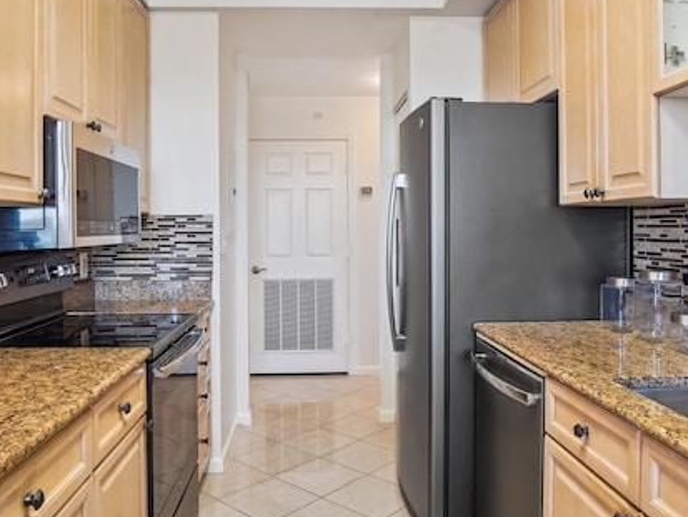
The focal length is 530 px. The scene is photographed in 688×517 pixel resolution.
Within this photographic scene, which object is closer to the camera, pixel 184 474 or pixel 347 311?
pixel 184 474

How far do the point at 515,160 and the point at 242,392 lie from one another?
2273mm

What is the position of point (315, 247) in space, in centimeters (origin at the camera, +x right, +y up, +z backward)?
(-25, 10, -457)

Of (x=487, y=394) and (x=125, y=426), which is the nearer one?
(x=125, y=426)

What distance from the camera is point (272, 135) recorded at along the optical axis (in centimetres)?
451

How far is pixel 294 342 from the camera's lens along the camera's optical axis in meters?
4.63

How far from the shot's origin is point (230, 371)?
129 inches

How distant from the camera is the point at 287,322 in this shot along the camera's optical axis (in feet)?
15.1

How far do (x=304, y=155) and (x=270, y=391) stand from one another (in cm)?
194

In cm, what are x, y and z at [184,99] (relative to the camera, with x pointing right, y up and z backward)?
(-82, 82, -268)

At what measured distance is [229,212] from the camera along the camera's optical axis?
10.2 feet

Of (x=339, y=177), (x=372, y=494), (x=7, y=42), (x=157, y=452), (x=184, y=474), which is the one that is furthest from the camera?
(x=339, y=177)

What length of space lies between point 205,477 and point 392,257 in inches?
58.4

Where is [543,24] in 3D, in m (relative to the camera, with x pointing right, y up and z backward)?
(0.81, 0.95, -2.13)

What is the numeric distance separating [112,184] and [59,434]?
3.59 feet

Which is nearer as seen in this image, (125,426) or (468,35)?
(125,426)

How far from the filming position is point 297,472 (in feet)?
9.20

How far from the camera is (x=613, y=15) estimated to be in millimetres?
1678

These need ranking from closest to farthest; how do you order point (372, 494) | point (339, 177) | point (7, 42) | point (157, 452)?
point (7, 42) < point (157, 452) < point (372, 494) < point (339, 177)

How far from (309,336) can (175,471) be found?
8.71ft

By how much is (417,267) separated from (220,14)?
5.50 ft

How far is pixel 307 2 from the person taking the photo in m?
2.59

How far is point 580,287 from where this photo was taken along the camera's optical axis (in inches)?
81.0
